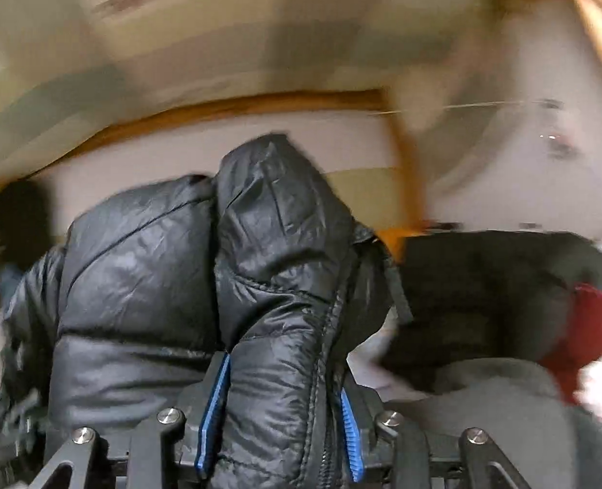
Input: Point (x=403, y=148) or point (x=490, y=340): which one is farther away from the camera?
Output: point (x=403, y=148)
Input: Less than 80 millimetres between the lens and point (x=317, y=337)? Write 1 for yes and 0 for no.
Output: 0
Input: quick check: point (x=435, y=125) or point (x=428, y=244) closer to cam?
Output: point (x=428, y=244)
